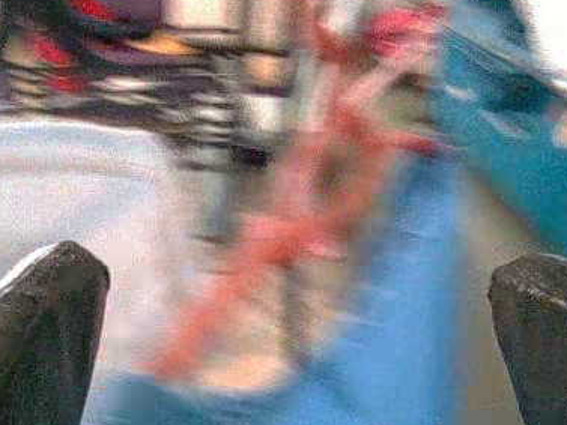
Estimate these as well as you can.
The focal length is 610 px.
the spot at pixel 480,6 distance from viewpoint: 37.4 inches
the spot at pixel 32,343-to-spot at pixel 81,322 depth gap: 0.8 inches
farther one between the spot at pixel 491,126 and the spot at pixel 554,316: The spot at pixel 491,126
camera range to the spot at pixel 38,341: 2.8 inches
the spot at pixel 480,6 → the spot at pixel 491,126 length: 7.3 inches
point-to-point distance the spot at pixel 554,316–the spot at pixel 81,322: 2.6 inches
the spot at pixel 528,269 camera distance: 3.7 inches
